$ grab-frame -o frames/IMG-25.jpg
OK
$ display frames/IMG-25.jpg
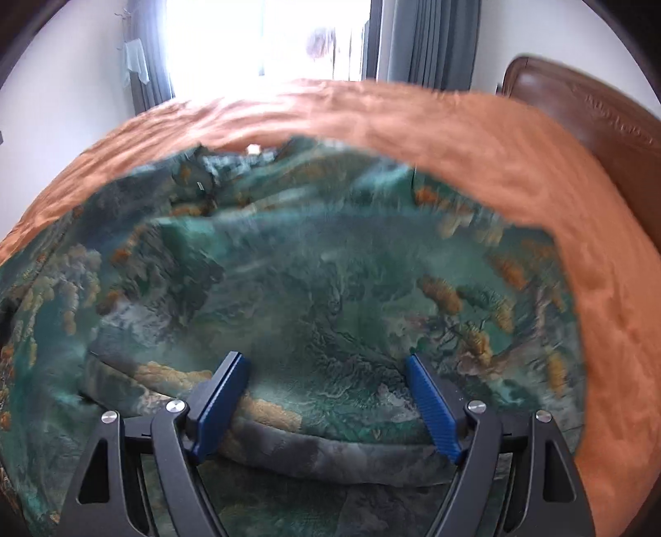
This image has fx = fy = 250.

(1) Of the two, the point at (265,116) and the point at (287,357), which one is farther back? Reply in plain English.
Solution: The point at (265,116), by depth.
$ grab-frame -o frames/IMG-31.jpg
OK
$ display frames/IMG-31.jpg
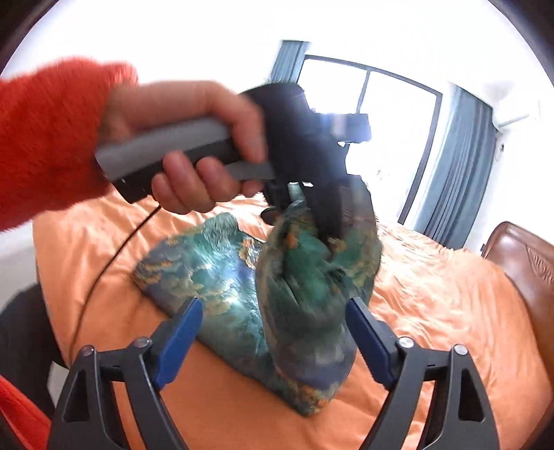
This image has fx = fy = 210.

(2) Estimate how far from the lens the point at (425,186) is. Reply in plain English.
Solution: I'd say 1877 millimetres.
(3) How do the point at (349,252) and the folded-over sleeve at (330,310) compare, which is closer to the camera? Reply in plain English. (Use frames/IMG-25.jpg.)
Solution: The folded-over sleeve at (330,310), by the look of it.
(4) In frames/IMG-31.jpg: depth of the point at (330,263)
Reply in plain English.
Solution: Depth: 157 millimetres.
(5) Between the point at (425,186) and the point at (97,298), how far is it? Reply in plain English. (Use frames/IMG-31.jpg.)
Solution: About 2647 millimetres apart.
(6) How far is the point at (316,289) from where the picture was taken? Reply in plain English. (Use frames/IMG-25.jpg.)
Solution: It's roughly 137 millimetres from the lens.
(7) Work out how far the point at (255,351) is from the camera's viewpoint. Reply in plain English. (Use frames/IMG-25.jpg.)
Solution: Close to 119 millimetres.
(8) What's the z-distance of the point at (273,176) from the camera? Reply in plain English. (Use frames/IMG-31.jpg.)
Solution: Maybe 133 millimetres.
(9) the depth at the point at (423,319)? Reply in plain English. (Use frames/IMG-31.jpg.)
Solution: It's 432 millimetres away.
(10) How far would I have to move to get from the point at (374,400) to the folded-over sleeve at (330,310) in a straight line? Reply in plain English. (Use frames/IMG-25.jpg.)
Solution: I'd say 50 millimetres.
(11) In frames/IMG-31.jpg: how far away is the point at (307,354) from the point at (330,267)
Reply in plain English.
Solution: 72 millimetres
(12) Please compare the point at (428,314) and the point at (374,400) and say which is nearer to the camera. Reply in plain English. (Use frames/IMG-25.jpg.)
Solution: Closer: the point at (374,400)
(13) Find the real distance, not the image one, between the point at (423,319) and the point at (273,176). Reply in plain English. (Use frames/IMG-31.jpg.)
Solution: Roughly 562 millimetres in a straight line.
